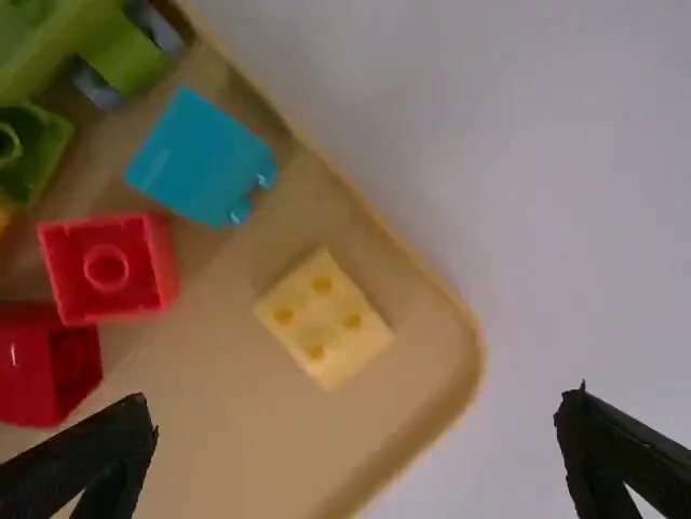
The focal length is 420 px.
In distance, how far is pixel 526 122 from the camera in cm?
16.8

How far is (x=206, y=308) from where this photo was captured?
16.0 centimetres

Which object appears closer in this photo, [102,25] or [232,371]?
[102,25]

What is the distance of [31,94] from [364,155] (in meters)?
0.106

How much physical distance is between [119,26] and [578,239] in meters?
0.184

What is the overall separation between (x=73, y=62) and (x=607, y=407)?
0.556ft

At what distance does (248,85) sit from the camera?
0.147 meters

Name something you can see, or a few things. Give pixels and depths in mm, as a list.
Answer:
- loose pale yellow block (324, 319): 148 mm
- teal block (200, 158): 125 mm
- small green block (31, 162): 133 mm
- red block (107, 270): 134 mm

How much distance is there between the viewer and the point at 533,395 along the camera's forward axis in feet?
0.625

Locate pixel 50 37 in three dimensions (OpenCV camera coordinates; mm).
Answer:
(-76, -56, 104)

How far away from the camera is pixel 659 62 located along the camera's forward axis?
0.563 feet

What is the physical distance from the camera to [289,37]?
150 millimetres

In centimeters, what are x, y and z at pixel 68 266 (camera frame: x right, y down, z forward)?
(-9.0, 0.1, 13.2)

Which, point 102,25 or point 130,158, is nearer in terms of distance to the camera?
point 102,25

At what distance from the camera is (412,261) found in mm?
164

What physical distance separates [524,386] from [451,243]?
0.246 ft

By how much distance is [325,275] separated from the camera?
14.6cm

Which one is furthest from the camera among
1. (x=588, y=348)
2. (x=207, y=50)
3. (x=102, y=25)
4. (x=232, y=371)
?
(x=588, y=348)
